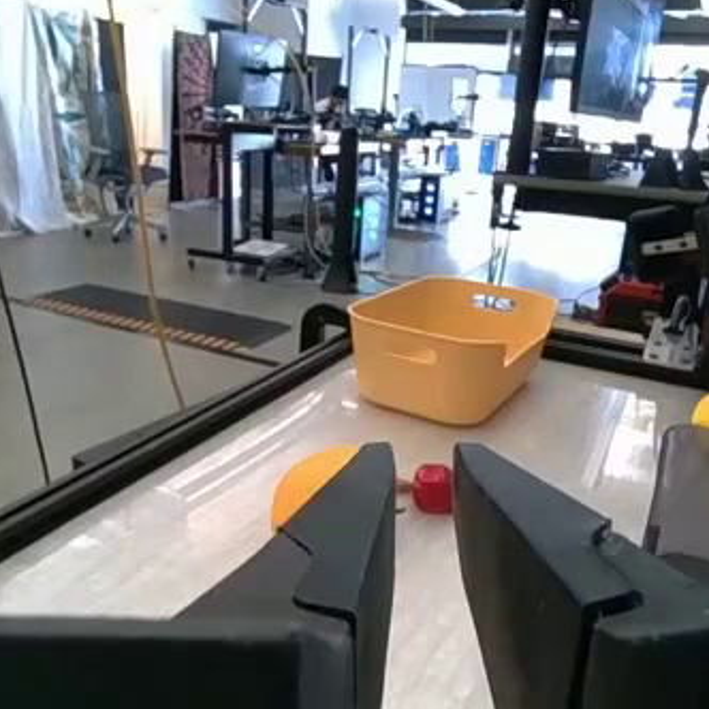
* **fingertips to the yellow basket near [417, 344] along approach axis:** 0.432 metres.
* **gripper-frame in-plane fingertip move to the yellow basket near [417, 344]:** Right by 0.031 metres, then down by 0.118 metres.
